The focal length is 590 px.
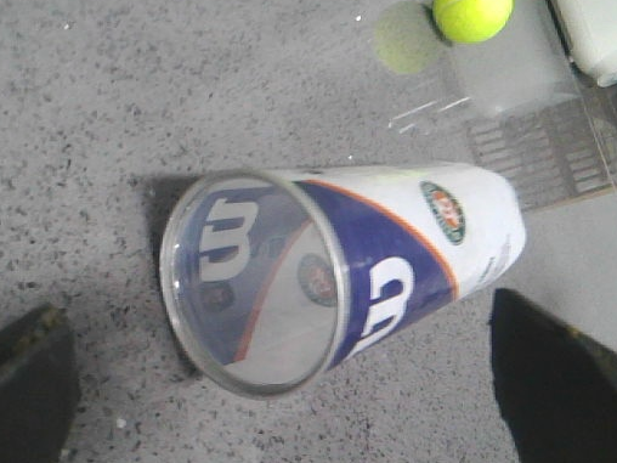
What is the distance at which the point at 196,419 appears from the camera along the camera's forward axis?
21.2 cm

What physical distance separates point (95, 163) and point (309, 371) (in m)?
0.103

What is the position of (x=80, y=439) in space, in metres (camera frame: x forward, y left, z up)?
(0.177, 0.067, -0.061)

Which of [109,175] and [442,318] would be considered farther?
[442,318]

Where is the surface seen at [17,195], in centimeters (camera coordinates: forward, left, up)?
(18.1, 9.0, 1.1)

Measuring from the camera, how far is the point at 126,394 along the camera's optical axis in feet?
0.632

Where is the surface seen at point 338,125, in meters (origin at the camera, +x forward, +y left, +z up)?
(0.352, -0.018, 0.063)

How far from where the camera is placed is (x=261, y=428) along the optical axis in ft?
0.774

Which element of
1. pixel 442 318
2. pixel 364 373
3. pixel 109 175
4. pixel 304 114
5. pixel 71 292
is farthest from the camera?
pixel 442 318

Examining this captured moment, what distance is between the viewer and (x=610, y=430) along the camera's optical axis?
7.6 centimetres

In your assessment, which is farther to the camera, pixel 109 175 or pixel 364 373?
pixel 364 373

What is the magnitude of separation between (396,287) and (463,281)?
6.0cm

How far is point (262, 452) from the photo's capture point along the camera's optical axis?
233 mm

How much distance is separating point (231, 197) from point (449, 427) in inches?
8.62

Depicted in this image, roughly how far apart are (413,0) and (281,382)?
1.392 ft

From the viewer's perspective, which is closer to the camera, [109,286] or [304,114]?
[109,286]

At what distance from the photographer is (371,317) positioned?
0.191 m

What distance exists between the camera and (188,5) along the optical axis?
0.272m

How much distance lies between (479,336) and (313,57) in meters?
0.220

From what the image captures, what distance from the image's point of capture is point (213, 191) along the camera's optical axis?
20.5 cm

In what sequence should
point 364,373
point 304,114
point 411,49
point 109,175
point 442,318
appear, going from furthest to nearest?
point 411,49
point 442,318
point 304,114
point 364,373
point 109,175

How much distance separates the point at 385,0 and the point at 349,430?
13.25 inches

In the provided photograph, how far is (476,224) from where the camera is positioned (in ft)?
0.870
